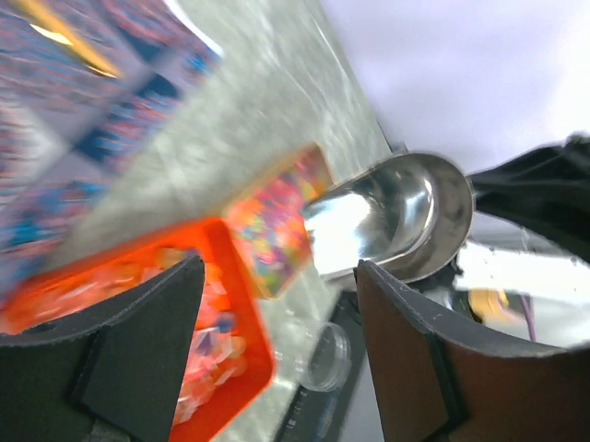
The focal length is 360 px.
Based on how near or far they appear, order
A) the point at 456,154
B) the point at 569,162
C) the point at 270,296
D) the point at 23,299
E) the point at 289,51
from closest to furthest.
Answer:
the point at 23,299, the point at 569,162, the point at 270,296, the point at 289,51, the point at 456,154

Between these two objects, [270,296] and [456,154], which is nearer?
[270,296]

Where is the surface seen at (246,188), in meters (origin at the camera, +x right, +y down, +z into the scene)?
(-0.057, -0.043, 0.439)

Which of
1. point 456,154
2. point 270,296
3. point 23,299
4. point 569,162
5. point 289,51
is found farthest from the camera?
point 456,154

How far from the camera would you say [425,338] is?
7.4 centimetres

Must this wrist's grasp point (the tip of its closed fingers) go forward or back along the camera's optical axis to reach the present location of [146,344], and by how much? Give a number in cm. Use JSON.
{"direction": "back", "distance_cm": 5.5}

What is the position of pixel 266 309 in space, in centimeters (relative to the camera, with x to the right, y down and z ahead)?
(-3.4, 10.8, 45.1)

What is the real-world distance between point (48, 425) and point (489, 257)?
21.95 inches

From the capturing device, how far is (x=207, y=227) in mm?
362

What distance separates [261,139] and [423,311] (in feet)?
1.322

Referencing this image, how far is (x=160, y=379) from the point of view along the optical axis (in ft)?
0.341

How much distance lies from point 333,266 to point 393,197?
7.8 centimetres

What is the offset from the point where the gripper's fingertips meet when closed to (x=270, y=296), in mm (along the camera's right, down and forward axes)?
(-21, 66, 264)

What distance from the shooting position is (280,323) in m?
0.467

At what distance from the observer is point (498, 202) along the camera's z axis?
0.318 m

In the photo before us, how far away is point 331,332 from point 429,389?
499 millimetres

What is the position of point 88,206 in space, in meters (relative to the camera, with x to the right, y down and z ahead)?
(-0.166, -0.013, 0.289)

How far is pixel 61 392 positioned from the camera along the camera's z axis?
6.1 cm

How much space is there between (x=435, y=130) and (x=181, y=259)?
23.55 inches

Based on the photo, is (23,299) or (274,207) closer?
(23,299)

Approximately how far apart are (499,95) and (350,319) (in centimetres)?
47.5

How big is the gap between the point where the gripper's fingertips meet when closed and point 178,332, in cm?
4.8

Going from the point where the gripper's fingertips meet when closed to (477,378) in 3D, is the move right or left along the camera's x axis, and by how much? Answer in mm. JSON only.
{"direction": "right", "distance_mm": 33}

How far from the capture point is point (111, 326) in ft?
0.253

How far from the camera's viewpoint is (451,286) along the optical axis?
52.1 centimetres

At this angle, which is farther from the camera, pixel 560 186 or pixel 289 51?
pixel 289 51

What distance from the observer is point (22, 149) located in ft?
0.889
